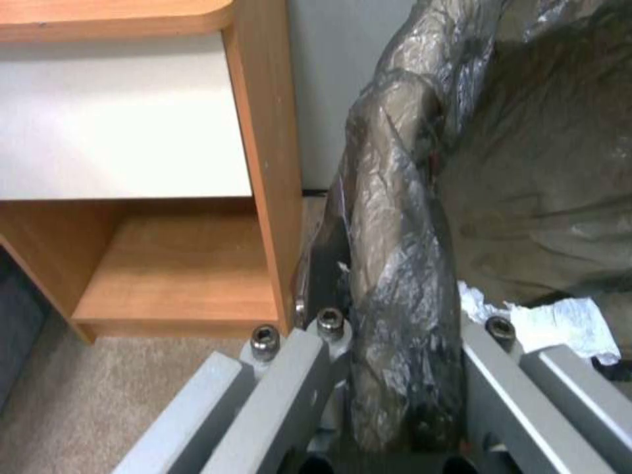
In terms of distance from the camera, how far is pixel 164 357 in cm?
58.1

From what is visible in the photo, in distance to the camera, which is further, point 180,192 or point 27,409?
point 27,409

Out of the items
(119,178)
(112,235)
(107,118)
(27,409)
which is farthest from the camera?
(112,235)

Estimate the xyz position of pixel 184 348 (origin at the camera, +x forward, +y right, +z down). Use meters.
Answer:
(0.588, -0.240, 0.145)

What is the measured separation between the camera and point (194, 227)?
66.0 centimetres

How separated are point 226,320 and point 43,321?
0.393m

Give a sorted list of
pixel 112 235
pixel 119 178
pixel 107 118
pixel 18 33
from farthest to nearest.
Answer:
pixel 112 235
pixel 119 178
pixel 107 118
pixel 18 33

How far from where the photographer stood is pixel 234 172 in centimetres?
36.1

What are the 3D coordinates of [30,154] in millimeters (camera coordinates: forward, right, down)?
(356, -319, -75)

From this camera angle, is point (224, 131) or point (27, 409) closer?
point (224, 131)

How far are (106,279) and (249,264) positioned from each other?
0.270 m

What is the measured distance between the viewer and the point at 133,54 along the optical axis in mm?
289

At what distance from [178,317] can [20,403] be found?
11.65 inches

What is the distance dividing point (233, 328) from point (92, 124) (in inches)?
13.19

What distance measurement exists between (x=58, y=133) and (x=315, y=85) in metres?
0.430

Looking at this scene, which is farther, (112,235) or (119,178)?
(112,235)

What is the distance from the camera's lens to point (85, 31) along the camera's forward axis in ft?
0.882

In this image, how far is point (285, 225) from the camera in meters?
0.522

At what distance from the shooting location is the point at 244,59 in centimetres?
30.3

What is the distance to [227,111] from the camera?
0.320 meters

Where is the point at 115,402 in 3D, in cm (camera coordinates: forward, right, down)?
(54.2, -33.8, 20.3)

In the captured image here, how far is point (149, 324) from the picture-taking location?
1.864 feet

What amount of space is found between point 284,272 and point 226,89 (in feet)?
0.841
